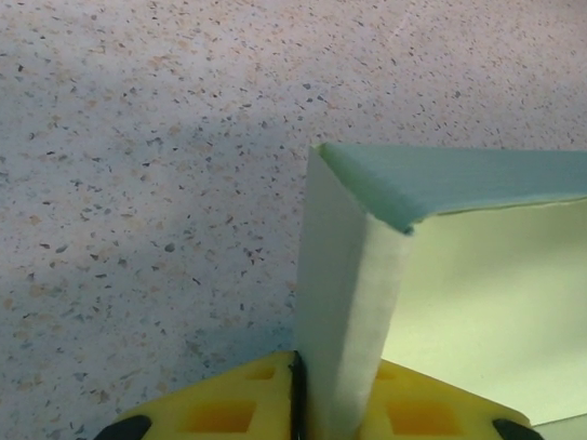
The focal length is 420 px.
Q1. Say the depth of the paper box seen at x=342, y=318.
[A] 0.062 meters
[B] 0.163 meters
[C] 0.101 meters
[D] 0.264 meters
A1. A

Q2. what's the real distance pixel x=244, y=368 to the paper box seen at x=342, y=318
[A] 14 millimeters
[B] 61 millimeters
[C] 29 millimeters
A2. C

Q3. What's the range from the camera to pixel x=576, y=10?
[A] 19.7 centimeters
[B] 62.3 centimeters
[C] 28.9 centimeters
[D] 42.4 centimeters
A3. D

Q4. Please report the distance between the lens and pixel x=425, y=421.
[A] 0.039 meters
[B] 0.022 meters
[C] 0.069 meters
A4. C

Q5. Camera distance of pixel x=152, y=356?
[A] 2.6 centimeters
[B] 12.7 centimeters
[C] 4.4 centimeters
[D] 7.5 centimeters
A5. B

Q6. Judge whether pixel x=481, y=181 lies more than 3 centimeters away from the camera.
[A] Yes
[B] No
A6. A

